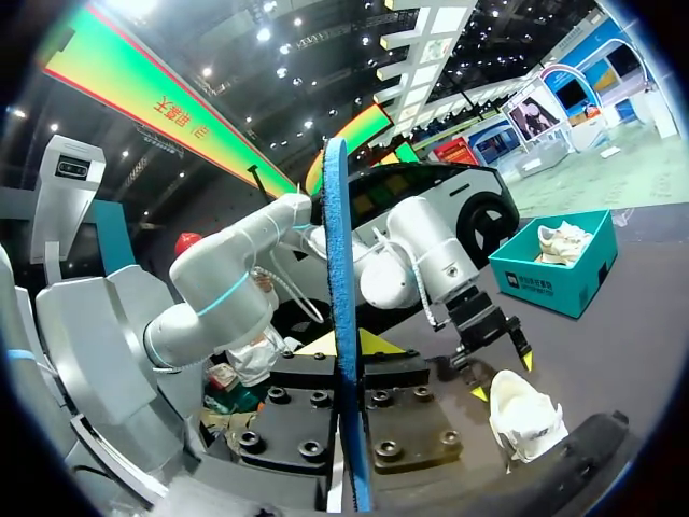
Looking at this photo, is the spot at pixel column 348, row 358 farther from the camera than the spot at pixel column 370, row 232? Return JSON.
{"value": false}
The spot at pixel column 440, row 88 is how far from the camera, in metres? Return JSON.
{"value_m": 6.12}
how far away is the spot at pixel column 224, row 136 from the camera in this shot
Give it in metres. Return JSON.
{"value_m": 4.85}
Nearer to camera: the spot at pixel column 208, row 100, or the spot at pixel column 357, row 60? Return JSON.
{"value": "spot at pixel column 208, row 100"}
